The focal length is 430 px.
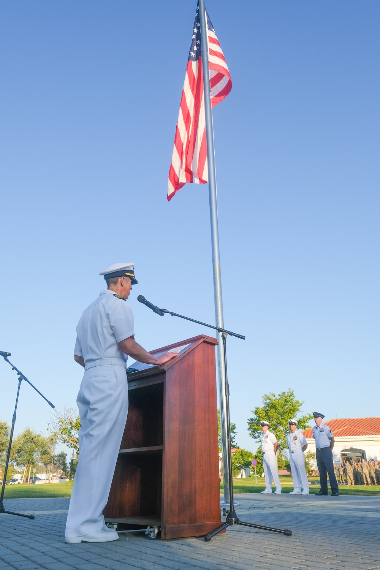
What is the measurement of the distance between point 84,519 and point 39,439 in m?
48.8

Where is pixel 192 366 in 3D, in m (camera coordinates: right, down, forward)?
(0.03, 0.77, 4.06)

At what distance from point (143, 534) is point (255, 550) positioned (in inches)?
48.1

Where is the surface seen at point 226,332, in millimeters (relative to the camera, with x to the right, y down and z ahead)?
(373, 482, 4387)

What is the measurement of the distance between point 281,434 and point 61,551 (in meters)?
36.3

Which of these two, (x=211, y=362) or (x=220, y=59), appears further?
(x=220, y=59)

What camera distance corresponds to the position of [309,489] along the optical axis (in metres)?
13.6

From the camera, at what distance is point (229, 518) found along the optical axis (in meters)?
3.74

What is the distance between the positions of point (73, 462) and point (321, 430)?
25.5 meters

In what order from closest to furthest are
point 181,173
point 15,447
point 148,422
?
point 148,422 < point 181,173 < point 15,447

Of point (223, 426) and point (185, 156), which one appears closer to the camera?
point (223, 426)

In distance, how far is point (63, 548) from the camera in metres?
3.08

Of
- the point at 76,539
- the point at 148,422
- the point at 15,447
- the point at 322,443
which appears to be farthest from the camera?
the point at 15,447

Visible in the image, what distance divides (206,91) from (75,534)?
23.4 feet

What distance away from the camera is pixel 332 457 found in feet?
38.5

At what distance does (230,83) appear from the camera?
8.56m

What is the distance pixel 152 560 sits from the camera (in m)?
2.64

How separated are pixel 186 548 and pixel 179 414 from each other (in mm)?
1011

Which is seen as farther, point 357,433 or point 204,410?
point 357,433

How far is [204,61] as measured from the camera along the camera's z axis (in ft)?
26.2

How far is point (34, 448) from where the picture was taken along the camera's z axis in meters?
46.1

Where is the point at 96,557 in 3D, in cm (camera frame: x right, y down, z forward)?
(-59, 173, 275)

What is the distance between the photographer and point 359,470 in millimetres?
19031
